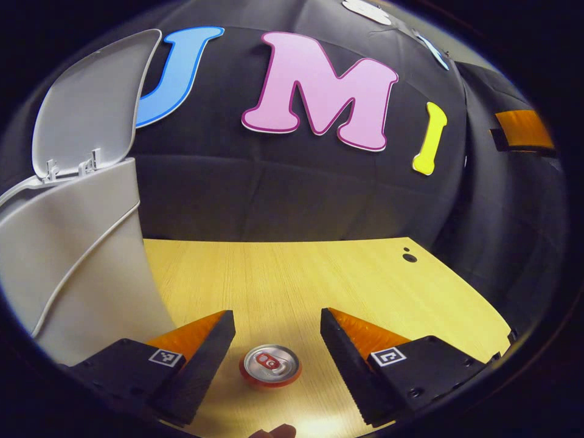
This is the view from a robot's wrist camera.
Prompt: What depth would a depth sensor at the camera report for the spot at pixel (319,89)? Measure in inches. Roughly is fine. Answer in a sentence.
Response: From the viewpoint of this photo, the spot at pixel (319,89) is 13 inches away.

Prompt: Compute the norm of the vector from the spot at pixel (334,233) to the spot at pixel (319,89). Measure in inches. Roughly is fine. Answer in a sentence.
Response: Going straight from the spot at pixel (334,233) to the spot at pixel (319,89) covers 18 inches.

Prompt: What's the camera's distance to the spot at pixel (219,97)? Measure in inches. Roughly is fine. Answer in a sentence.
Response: From the viewpoint of this photo, the spot at pixel (219,97) is 12 inches away.

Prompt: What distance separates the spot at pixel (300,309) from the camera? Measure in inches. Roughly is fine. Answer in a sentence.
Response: The camera is separated from the spot at pixel (300,309) by 13 inches.

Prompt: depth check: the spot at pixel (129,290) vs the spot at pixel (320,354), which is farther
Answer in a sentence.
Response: Between the spot at pixel (129,290) and the spot at pixel (320,354), the greater distance from the camera belongs to the spot at pixel (320,354).

